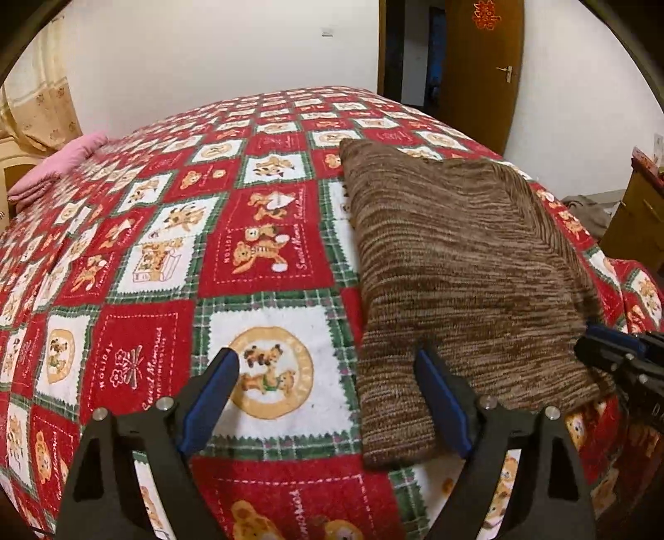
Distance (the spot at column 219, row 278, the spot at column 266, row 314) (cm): 4.7
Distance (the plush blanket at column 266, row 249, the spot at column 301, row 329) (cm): 7.2
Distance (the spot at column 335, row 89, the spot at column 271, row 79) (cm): 114.7
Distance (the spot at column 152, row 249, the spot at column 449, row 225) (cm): 24.0
